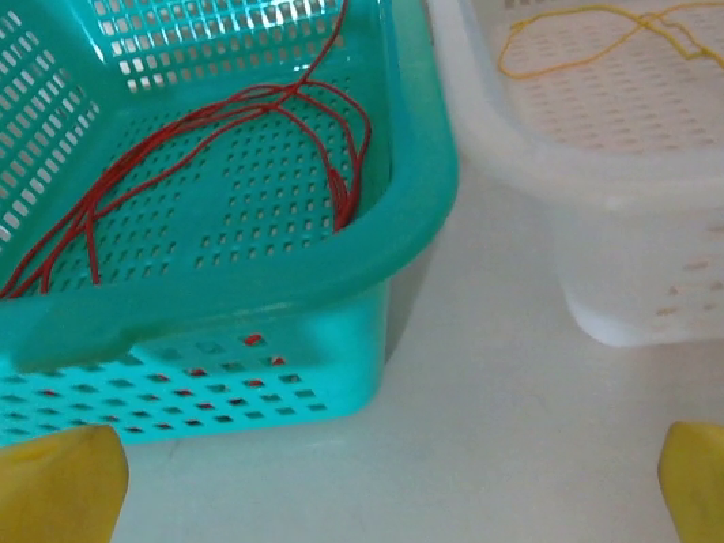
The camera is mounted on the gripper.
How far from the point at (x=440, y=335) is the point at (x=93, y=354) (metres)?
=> 0.135 m
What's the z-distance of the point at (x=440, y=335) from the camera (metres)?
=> 0.205 m
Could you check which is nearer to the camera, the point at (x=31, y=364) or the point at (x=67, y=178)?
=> the point at (x=31, y=364)
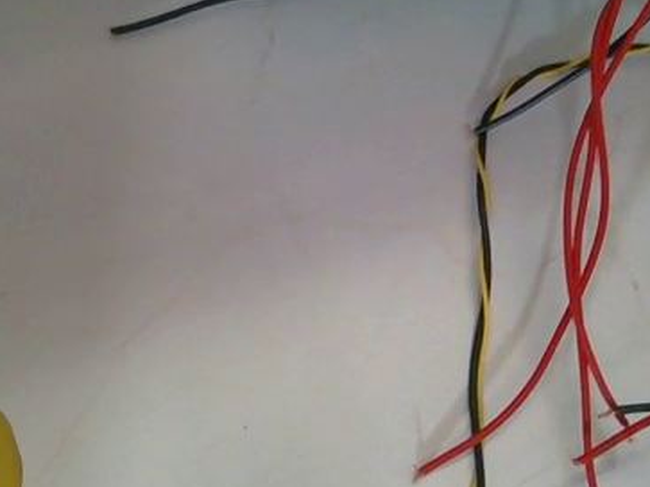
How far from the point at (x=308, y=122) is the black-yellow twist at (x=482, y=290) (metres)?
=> 0.098 m
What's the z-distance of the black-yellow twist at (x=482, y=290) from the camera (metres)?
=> 0.285 m
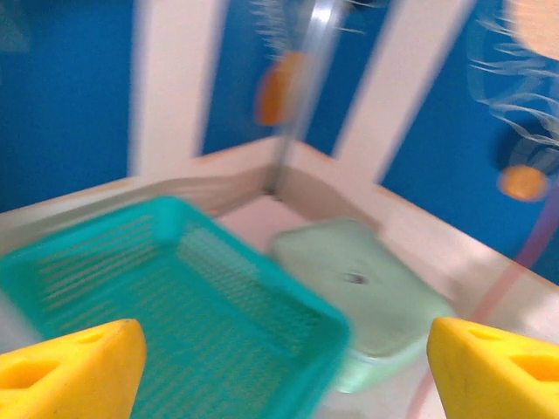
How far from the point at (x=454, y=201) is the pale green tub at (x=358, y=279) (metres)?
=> 0.283 m
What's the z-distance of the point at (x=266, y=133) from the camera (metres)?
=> 0.761 m
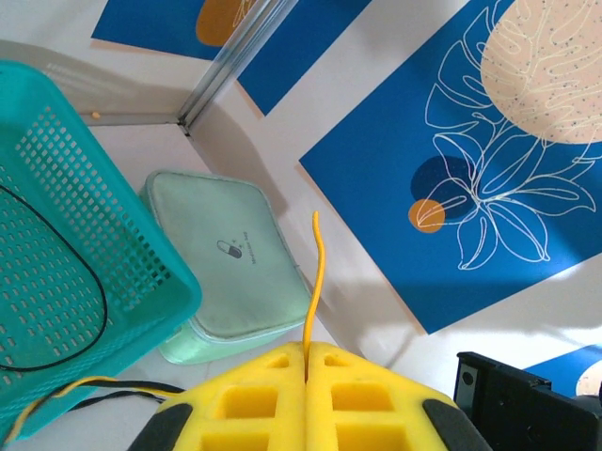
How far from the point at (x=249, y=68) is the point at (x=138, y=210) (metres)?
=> 0.429 m
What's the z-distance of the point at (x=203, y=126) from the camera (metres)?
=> 0.800 m
